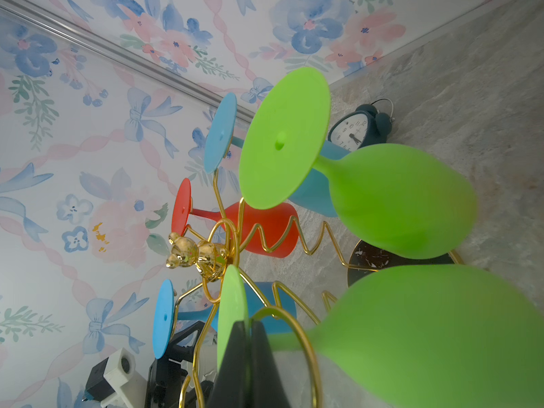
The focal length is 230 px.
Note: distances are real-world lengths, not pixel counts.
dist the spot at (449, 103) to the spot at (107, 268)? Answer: Around 787 mm, point to point.
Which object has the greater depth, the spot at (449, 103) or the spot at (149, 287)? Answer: It would be the spot at (149, 287).
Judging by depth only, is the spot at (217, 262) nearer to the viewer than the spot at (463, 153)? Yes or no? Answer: Yes.
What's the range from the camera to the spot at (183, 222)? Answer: Looks like 263 mm.
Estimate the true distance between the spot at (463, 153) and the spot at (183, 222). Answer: The distance is about 373 mm.
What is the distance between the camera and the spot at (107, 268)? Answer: I'd estimate 573 mm.
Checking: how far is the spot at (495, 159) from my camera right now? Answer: Estimated at 305 mm.
